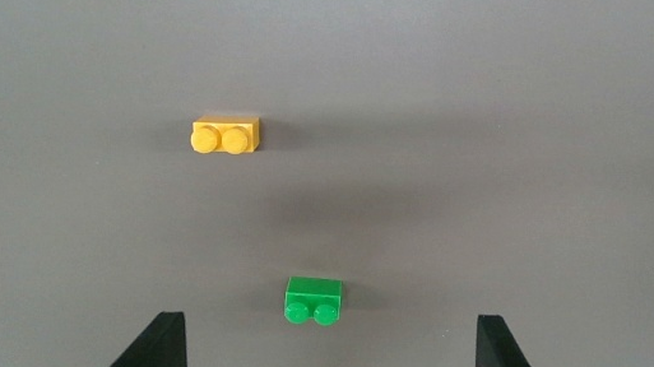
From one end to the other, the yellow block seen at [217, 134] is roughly 0.07 m.
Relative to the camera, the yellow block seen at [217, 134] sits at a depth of 0.50 m.
